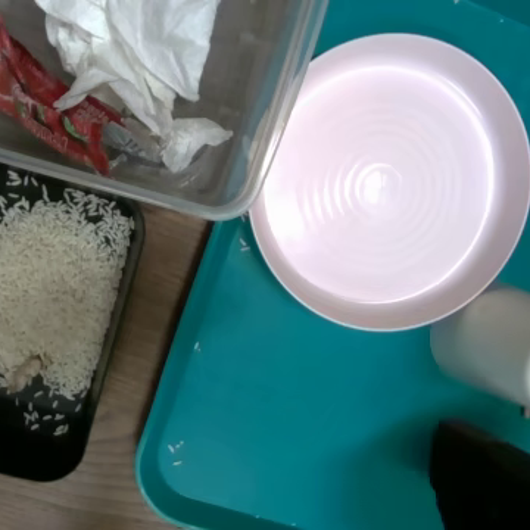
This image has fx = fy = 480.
- Fingertips to the large white round plate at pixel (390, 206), what's the distance? Measure in mm.
- About 269 mm from the large white round plate.
- For alignment with the red-and-silver crinkled snack wrapper, is a rightward move of the end effector required? Return a boolean.
- false
- Left or right: where is the white napkin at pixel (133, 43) relative to the jaws?
- Left for the white napkin.
- how far forward along the gripper's axis is the white napkin relative to the finger tips
Measure in mm.
- The white napkin is 204 mm ahead.
- How far must the end effector move forward until its tips are level with the red-and-silver crinkled snack wrapper? Measure in mm.
- 194 mm in the pointing direction.
